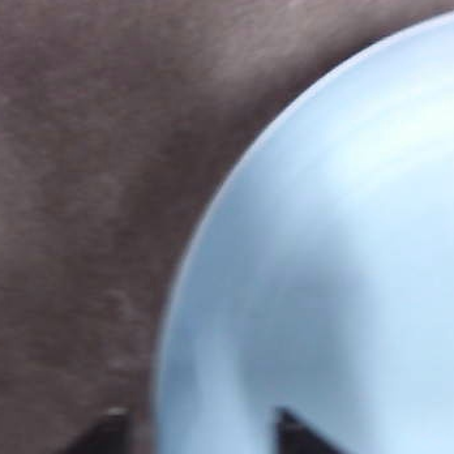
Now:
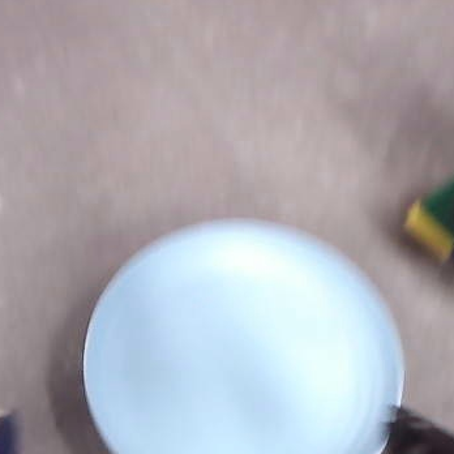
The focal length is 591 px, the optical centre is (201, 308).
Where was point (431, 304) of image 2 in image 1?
out of view
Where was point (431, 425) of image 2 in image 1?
on the gripper
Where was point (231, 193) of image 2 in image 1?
out of view
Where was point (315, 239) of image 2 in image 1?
out of view
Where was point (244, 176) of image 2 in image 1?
out of view
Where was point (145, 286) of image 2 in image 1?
[315, 174]
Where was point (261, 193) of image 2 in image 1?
out of view
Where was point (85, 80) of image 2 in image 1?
out of view
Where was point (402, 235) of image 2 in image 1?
out of view
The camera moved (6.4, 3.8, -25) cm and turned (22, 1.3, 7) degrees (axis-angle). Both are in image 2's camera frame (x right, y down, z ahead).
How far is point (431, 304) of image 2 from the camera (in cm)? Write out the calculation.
Same point in image 1: out of view, so can't triangulate
Depth by eye: about 41.7 cm
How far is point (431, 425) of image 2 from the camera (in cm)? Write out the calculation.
Same point in image 1: it moves with the camera, so can't triangulate
Depth by eye: about 10.0 cm
